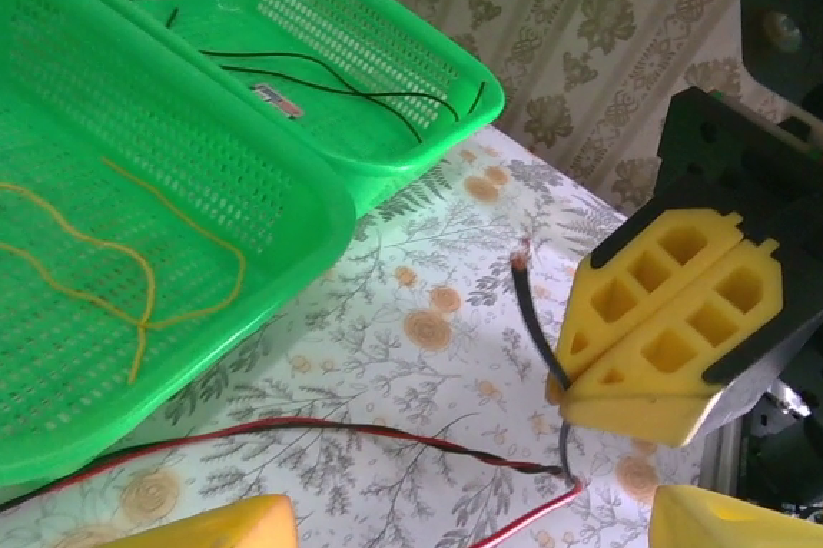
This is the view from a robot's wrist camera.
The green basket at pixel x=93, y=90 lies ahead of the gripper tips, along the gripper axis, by 0.35 m.
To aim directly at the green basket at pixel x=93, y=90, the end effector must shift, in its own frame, up.
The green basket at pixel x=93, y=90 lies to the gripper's left.
